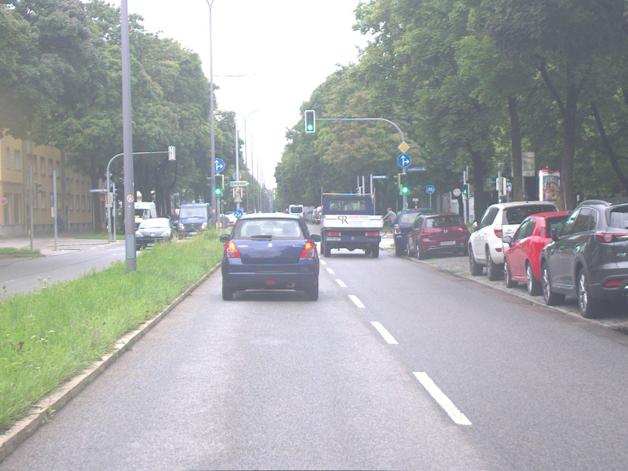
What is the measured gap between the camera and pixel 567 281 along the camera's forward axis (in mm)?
21565

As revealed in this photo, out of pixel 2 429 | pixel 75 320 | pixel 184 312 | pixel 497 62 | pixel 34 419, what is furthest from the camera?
pixel 497 62

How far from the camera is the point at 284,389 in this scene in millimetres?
11715

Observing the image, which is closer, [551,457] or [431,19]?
[551,457]

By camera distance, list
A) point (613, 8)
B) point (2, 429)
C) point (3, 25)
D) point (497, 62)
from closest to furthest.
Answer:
1. point (2, 429)
2. point (613, 8)
3. point (497, 62)
4. point (3, 25)

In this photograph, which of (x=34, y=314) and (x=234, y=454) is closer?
(x=234, y=454)

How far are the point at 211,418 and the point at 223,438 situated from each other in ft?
2.93

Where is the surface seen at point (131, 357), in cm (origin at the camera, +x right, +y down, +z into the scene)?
(-186, 124, 1372)

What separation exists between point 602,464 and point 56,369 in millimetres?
4261

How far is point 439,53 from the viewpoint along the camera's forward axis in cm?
4038

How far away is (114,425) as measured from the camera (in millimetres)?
9650

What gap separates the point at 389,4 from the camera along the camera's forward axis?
4784 centimetres

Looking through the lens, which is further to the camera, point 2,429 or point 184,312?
point 184,312

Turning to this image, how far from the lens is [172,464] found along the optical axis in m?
8.07

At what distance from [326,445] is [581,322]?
10.9 metres

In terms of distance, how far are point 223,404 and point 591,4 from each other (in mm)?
16345

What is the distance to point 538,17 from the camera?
2331 cm

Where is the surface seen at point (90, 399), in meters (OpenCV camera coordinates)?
(-1.79, 1.30, 10.75)

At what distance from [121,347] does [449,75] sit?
31476mm

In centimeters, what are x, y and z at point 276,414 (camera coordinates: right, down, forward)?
(-29, 135, 1025)

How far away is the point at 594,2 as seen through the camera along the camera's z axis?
24697 mm

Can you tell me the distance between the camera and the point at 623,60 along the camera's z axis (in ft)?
103

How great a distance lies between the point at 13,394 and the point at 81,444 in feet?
1.78
